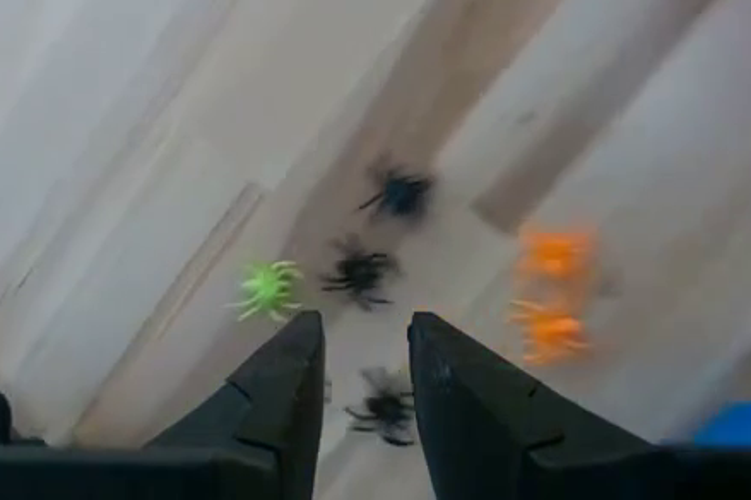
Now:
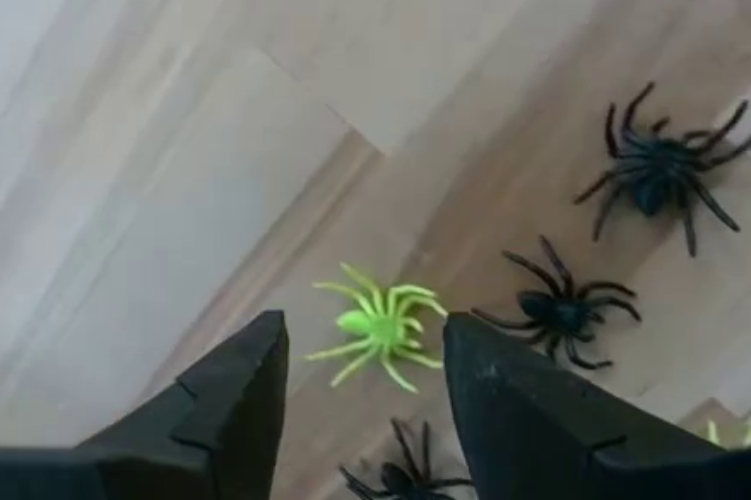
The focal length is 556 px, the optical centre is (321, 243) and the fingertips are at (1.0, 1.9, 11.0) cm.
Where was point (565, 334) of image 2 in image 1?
[363, 286]
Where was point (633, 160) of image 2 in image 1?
[387, 187]
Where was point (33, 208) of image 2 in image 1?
[74, 233]
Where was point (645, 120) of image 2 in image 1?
[391, 168]
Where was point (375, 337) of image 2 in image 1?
[263, 292]
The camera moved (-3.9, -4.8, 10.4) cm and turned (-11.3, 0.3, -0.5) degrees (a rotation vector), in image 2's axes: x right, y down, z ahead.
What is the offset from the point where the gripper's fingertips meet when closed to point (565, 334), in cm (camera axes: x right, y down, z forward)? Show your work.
In image 1: (363, 286)
Lens distortion: small
Corrected for the turn = (363, 286) rotated by (11.3, -0.3, 0.5) degrees = (360, 176)
Disparity in x = 360 − 565 = -205 px
Pixels from centre = 360 − 321 = 39 px
Depth = (focal length × move right − pixels from centre × move ahead) / disparity = (556 × (-3.9) − 39 × 10.4) / (-205) = (-2168.4 − 405.6) / (-205) = -2574 / (-205) = 12.6 cm
Right of the camera = (x − centre x) × depth / focal length = (565 − 321) × 12.6 / 556 = 5.5 cm
Down from the camera = (y − centre y) × depth / focal length = (334 − 243) × 12.6 / 556 = 2.1 cm
Offset = (right, down, depth) − fingertips = (5.5, 2.1, 12.6) − (1.0, 1.9, 11.0) = (4.5, 0.2, 1.6) cm
Between the fingers? no
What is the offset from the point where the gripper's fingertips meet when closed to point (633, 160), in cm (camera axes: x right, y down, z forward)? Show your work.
In image 1: (387, 187)
Lens distortion: small
Corrected for the turn = (387, 187) rotated by (11.3, -0.3, 0.5) degrees = (388, 73)
Disparity in x = 388 − 633 = -245 px
Pixels from centre = 388 − 321 = 67 px
Depth = (focal length × move right − pixels from centre × move ahead) / disparity = (556 × (-3.9) − 67 × 10.4) / (-245) = (-2168.4 − 696.8) / (-245) = -2865.2 / (-245) = 11.7 cm
Right of the camera = (x − centre x) × depth / focal length = (633 − 321) × 11.7 / 556 = 6.6 cm
Down from the camera = (y − centre y) × depth / focal length = (160 − 243) × 11.7 / 556 = -1.7 cm
Offset = (right, down, depth) − fingertips = (6.6, -1.7, 11.7) − (1.0, 1.9, 11.0) = (5.6, -3.6, 0.7) cm
Between the fingers? no
